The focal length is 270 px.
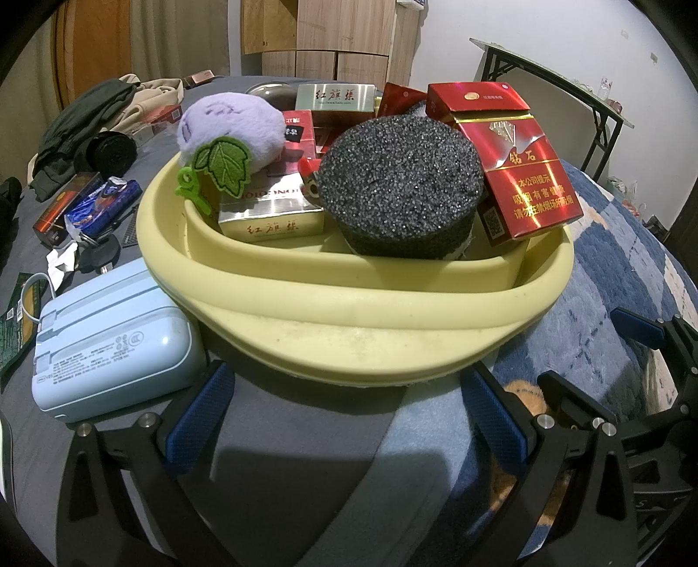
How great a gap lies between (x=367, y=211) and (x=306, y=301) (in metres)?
0.045

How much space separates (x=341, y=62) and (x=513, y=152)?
2213 mm

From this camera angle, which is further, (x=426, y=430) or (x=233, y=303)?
(x=426, y=430)

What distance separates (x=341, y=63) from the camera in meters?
1.516

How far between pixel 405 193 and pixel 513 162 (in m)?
0.063

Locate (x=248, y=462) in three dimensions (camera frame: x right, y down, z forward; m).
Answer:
(-0.049, 0.083, 0.106)

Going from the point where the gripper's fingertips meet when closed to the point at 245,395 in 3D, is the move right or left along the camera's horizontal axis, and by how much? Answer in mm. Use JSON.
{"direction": "left", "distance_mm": 53}

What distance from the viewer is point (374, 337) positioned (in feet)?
0.269

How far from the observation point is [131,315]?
0.106 m

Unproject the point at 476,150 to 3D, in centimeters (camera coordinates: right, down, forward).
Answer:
(5.8, -6.5, 9.9)

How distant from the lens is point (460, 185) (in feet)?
0.320

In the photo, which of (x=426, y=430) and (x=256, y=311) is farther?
(x=426, y=430)

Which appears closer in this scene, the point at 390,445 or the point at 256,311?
the point at 256,311

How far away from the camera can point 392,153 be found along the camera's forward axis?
0.107 metres

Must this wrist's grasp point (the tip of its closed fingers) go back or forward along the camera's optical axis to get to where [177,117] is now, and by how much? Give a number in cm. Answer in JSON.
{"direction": "forward", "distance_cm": 22.9}

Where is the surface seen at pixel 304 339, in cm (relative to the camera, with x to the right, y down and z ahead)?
(-1.3, 1.4, 8.1)

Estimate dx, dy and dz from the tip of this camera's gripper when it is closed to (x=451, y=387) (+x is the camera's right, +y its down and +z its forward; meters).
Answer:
(0.058, 0.018, 0.005)

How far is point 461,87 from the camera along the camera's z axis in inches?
4.16

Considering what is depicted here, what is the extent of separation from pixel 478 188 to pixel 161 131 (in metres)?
0.514

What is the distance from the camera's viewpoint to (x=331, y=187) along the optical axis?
0.109 m

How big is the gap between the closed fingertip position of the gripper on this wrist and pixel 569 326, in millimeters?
179

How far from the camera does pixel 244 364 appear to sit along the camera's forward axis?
0.445 feet

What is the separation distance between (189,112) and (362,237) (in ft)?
0.416

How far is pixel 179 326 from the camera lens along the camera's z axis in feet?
0.357

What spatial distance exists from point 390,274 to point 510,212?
0.065 m
